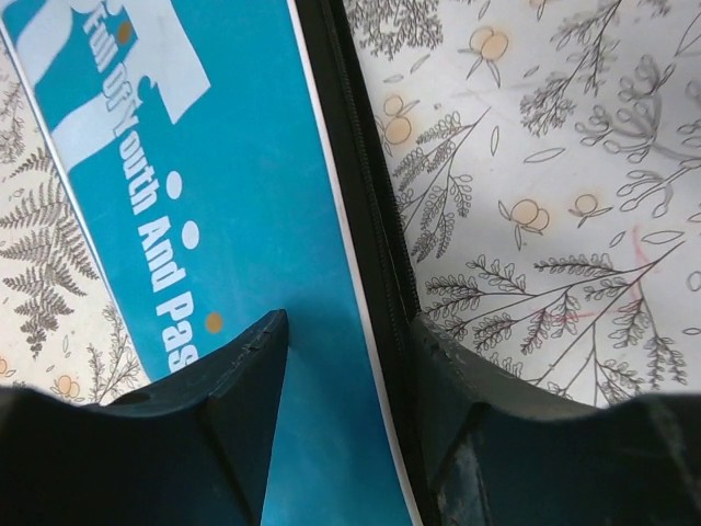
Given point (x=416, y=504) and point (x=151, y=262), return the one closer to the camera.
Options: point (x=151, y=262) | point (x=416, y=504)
point (x=416, y=504)
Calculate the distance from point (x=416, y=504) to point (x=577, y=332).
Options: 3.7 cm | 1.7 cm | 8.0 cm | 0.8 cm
8.0 cm
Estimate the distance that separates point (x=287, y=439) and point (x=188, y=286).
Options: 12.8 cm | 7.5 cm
7.5 cm
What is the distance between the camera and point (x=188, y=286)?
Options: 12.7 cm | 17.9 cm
17.9 cm
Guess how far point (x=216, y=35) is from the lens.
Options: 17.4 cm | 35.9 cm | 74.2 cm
17.4 cm
